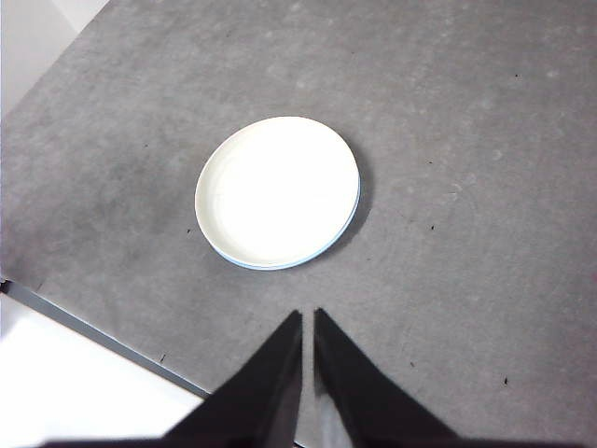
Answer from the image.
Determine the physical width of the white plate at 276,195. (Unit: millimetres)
201 mm.
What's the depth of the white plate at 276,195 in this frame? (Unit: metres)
0.520 m.
